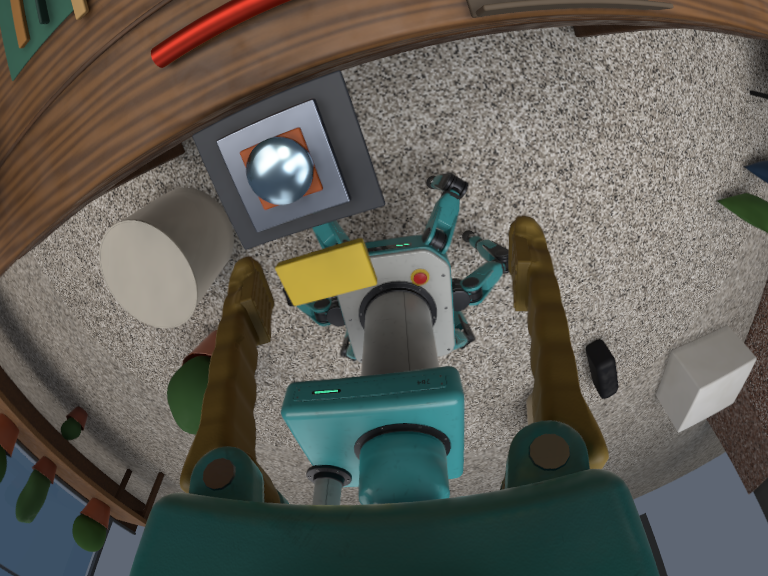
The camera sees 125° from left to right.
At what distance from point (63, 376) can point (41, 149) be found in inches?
106.09

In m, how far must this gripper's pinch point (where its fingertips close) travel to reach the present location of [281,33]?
0.208

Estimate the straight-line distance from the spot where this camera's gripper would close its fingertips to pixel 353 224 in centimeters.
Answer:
108.1

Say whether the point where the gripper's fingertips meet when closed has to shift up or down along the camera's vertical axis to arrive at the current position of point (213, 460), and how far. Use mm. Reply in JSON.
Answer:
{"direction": "down", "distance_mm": 57}

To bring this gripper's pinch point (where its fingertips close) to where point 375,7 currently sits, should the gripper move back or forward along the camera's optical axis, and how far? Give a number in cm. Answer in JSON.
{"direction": "forward", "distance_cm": 3.2}

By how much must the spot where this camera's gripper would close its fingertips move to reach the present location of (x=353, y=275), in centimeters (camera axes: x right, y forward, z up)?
(-2.8, 13.5, -0.2)

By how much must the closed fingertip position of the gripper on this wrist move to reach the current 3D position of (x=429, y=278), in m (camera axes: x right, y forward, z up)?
(0.112, 0.690, 0.010)

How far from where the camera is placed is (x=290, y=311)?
4.715 feet

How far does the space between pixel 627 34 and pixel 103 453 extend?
4.747 m

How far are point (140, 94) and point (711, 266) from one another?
223.0cm

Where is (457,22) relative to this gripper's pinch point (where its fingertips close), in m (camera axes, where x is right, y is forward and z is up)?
(0.056, 0.038, 0.193)

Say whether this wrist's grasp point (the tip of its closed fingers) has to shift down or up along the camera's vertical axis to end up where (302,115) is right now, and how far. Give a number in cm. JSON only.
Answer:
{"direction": "up", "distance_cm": 11.8}

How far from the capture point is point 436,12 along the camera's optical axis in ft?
0.687

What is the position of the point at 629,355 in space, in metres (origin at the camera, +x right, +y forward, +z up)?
(1.368, 1.601, -0.376)

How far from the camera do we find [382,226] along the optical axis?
1234 millimetres

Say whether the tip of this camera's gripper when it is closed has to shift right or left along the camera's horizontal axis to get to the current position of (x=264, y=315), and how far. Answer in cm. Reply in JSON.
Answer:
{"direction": "left", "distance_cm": 5.7}

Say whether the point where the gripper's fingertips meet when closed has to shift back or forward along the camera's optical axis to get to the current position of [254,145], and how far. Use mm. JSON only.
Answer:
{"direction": "forward", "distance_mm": 73}

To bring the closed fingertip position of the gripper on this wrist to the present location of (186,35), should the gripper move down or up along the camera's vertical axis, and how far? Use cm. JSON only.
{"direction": "up", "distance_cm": 18.4}

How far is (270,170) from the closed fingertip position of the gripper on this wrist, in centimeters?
14.0

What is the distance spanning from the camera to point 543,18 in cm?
21.8
